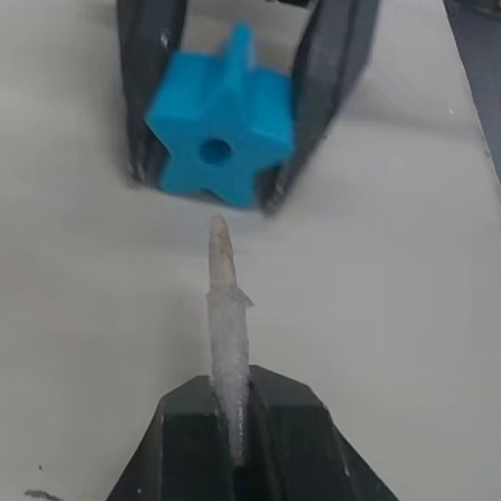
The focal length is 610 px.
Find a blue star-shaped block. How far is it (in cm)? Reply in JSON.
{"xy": [221, 112], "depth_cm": 12.8}
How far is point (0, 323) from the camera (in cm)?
11.9
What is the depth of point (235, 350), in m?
0.097
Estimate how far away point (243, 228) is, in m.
0.147
